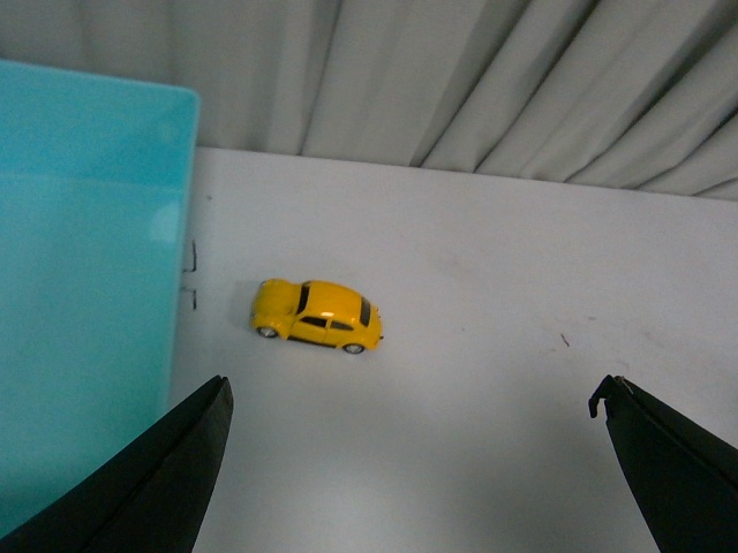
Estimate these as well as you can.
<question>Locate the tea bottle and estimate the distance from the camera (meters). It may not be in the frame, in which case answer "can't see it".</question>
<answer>can't see it</answer>
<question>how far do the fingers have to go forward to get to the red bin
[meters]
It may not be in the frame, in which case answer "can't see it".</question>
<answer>can't see it</answer>
<question>Find the teal bin and give the pixel. It may not be in the frame, in which case answer "can't see it".</question>
<answer>(81,289)</answer>
<question>Give a pixel on the yellow beetle toy, and its distance along the optical axis in meters. It may not be in the frame, in which case answer "can't see it".</question>
<answer>(319,317), 0.344m</answer>
